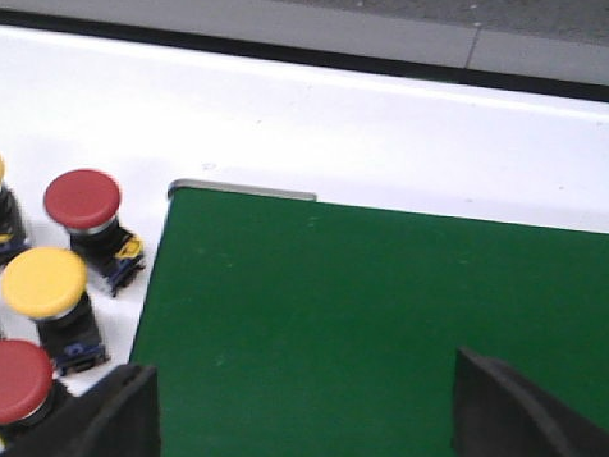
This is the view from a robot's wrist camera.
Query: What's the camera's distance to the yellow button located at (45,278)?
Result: It's about 29.6 centimeters away.
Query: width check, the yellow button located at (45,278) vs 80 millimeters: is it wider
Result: No.
